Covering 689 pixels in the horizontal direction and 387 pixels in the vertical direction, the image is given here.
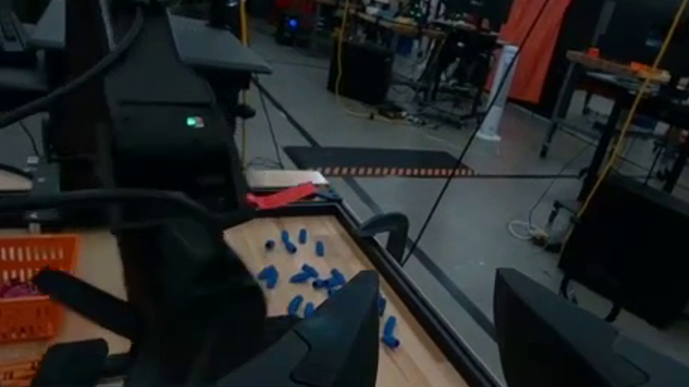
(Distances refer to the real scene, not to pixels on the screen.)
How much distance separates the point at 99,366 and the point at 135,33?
25.9 cm

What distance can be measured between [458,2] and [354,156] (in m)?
2.051

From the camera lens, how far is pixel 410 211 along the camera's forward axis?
2873 mm

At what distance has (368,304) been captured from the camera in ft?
0.283

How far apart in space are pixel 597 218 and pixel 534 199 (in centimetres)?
115.6

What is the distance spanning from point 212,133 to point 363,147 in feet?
11.455

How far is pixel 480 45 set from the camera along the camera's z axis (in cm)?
450.6

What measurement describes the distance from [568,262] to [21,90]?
7.551 ft

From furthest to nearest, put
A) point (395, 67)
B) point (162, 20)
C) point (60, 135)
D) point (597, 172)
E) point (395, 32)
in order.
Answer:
point (395, 67), point (395, 32), point (597, 172), point (60, 135), point (162, 20)

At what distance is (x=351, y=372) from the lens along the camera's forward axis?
2.82 inches

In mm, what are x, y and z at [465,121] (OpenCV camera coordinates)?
(1216, -716, 4802)

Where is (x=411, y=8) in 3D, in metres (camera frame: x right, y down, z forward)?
(0.694, -1.886, 4.959)

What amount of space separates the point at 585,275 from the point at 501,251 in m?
0.442

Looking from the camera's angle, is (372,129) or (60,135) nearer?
(60,135)

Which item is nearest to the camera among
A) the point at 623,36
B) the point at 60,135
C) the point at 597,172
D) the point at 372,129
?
the point at 60,135

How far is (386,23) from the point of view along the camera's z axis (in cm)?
487.6

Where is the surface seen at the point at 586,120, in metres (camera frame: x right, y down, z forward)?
(2.481, -0.751, 4.793)

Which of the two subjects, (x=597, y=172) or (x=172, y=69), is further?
(x=597, y=172)

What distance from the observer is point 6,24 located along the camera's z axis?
1.175m

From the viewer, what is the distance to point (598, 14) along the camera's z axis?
4623mm

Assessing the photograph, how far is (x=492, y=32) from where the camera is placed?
171.23 inches

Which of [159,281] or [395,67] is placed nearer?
[159,281]

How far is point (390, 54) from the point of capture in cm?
476.1
